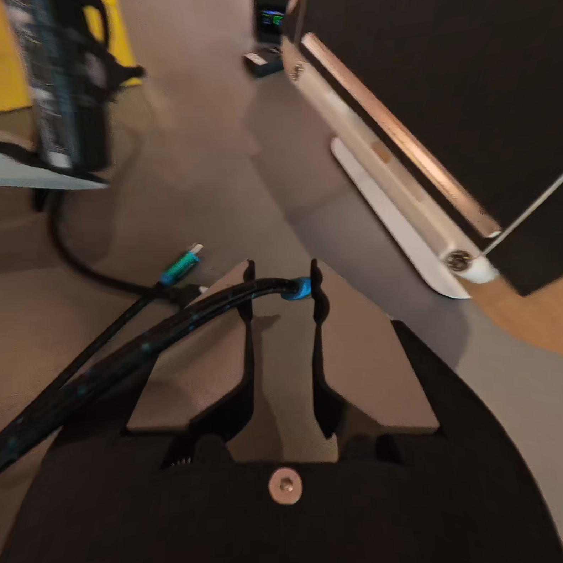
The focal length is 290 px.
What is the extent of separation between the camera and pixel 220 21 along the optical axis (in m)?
0.45

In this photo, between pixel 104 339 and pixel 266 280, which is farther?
pixel 104 339

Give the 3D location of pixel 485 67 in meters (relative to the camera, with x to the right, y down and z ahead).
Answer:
(0.109, -0.114, 0.155)

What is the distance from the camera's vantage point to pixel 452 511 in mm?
45

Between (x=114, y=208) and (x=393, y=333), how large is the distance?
11.17 inches

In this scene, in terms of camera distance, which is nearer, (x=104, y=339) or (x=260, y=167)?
(x=104, y=339)

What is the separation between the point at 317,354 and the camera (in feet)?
0.27

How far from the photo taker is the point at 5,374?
20.3 cm

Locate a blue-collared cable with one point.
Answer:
(301, 288)

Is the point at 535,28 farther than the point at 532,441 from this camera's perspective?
No

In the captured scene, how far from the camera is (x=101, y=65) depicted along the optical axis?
0.15 metres

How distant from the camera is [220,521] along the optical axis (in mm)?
44

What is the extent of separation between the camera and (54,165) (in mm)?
155

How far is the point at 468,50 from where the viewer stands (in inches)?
6.30

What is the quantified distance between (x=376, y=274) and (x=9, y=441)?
24.5 cm

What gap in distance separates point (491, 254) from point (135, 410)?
7.07 inches

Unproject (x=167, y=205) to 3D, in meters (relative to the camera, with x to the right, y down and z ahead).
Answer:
(-0.110, -0.073, 0.282)

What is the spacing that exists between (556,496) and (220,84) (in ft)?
1.68
